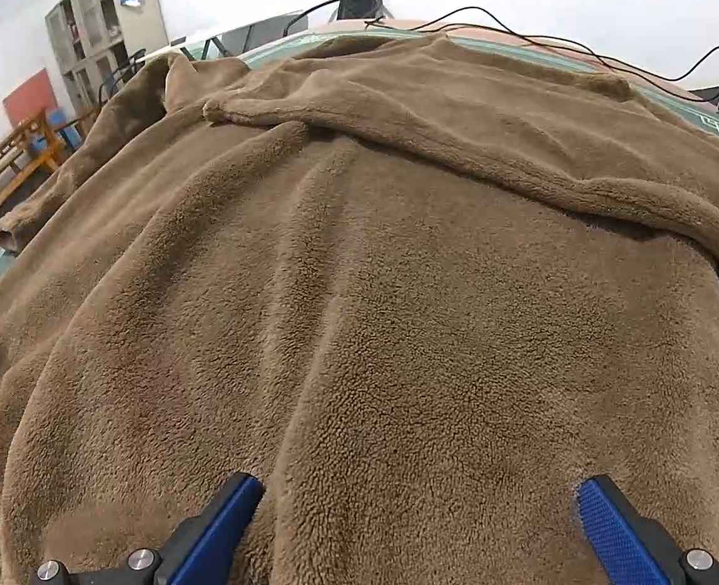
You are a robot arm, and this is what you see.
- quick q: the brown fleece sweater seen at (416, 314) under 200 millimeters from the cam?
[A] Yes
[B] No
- [A]
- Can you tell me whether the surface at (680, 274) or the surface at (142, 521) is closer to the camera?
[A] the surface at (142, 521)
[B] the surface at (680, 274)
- [A]
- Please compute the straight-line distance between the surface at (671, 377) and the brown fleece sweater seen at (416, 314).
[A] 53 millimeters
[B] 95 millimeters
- [B]
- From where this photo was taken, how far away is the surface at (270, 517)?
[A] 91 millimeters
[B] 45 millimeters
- [A]
